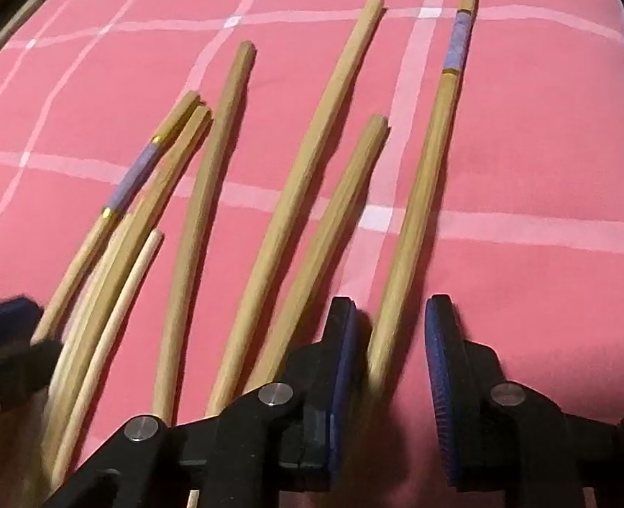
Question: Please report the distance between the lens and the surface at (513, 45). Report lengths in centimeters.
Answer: That's 15.1cm.

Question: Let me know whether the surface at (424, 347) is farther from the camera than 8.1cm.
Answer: Yes.

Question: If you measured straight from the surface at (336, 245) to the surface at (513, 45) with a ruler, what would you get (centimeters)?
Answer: Somewhere around 10.9cm.

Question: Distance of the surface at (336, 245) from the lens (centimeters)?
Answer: 13.9cm, roughly.

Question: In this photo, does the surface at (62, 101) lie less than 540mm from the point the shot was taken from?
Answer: Yes.

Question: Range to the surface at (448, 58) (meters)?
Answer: Around 0.153m.

